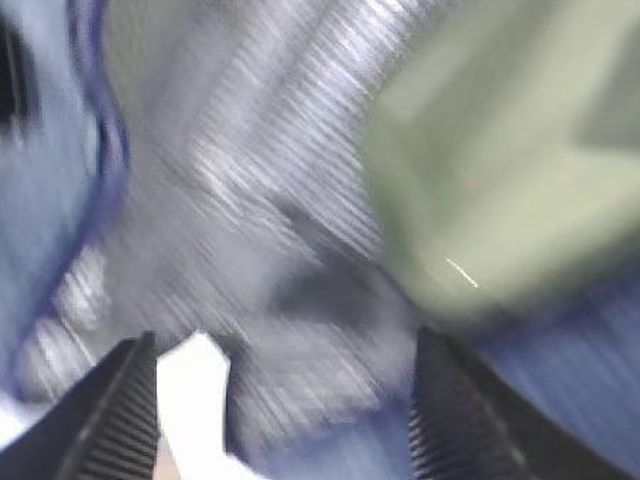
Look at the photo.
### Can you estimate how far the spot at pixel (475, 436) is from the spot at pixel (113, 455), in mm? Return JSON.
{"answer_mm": 47}

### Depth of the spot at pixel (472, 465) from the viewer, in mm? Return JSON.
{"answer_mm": 89}

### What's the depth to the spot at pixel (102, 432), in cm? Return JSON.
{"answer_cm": 8.6}

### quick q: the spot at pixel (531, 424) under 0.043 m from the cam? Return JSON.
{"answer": false}

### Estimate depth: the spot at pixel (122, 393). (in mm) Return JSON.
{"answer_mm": 95}

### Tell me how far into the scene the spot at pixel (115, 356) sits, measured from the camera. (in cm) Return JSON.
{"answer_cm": 10.5}

